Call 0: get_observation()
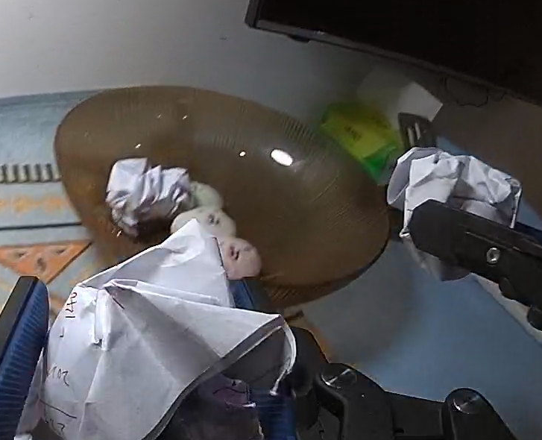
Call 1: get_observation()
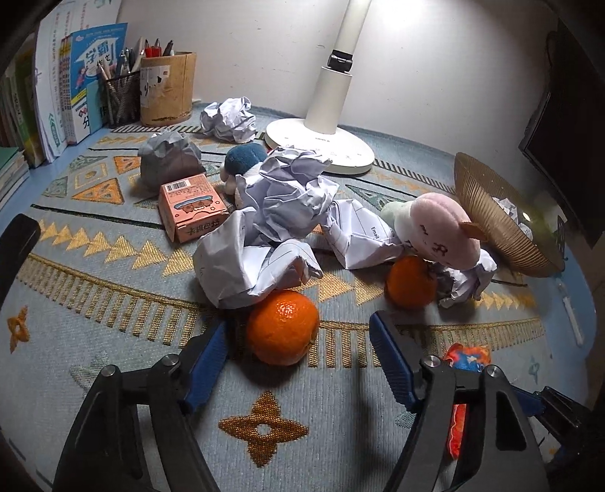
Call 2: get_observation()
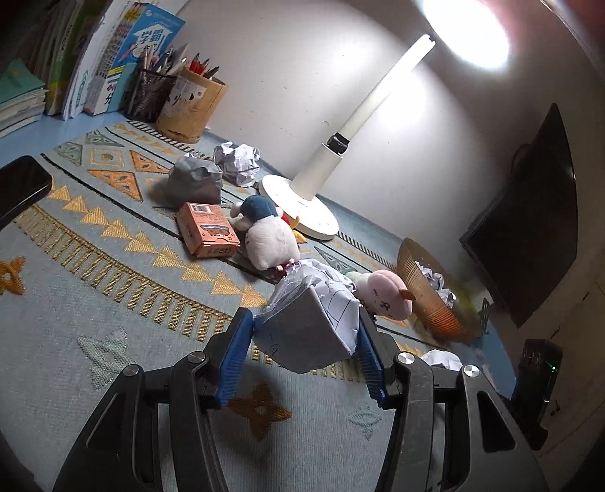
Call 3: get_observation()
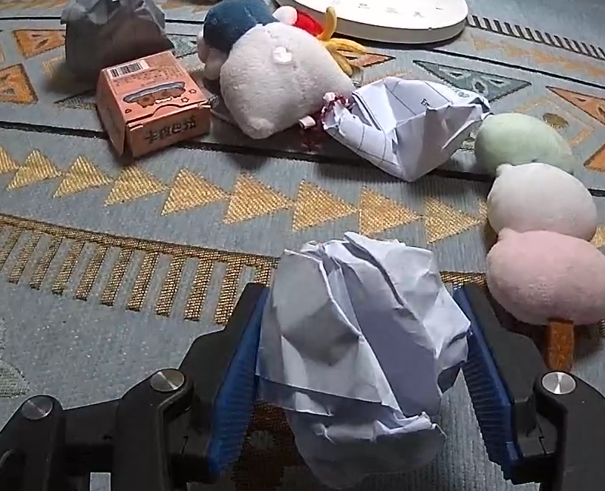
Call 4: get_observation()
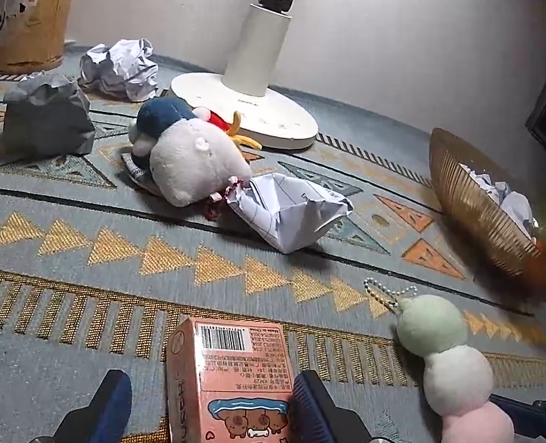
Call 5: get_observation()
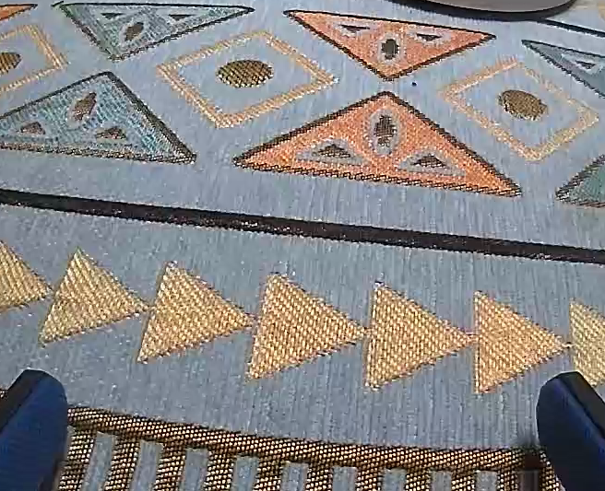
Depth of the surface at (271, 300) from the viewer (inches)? 5.5 inches
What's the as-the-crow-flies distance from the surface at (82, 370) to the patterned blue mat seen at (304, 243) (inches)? 2.6 inches
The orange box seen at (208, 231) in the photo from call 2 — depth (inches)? 7.5 inches
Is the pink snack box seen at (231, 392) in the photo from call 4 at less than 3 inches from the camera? no
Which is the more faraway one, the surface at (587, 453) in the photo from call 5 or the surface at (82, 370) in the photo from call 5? the surface at (82, 370) in the photo from call 5
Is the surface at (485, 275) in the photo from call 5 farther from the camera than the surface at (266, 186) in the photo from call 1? yes
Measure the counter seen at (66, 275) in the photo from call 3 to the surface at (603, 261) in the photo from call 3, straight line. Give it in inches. 7.9 inches
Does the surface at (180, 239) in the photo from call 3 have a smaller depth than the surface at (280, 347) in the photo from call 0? no
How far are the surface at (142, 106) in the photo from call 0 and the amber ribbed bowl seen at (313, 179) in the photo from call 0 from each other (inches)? 6.9 inches
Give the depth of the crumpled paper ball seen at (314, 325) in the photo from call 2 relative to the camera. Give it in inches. 3.8 inches
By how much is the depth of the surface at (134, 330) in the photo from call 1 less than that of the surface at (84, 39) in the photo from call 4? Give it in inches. 10.2 inches
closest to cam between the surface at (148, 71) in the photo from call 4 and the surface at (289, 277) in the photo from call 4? the surface at (289, 277) in the photo from call 4
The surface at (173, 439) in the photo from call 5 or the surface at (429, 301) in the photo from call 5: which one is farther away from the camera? the surface at (429, 301) in the photo from call 5
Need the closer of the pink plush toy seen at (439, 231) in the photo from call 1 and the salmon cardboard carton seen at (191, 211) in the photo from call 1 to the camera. the pink plush toy
